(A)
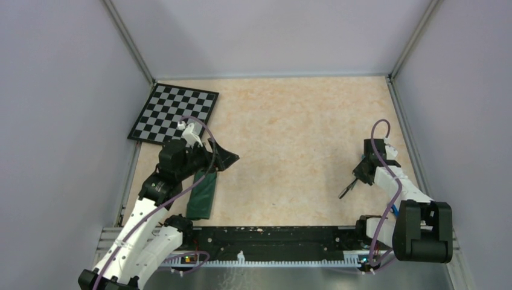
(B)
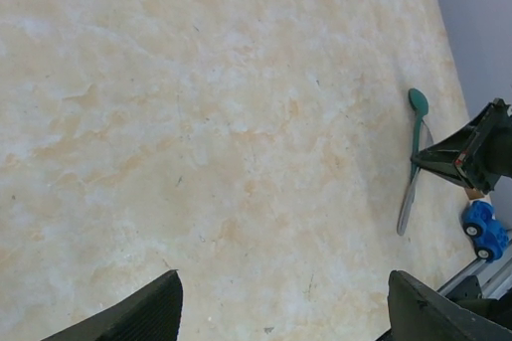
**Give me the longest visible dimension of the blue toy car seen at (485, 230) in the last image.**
around 101 millimeters

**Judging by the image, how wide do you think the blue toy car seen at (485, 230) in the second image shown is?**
around 55 millimeters

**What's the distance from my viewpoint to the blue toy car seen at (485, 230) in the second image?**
around 669 millimeters

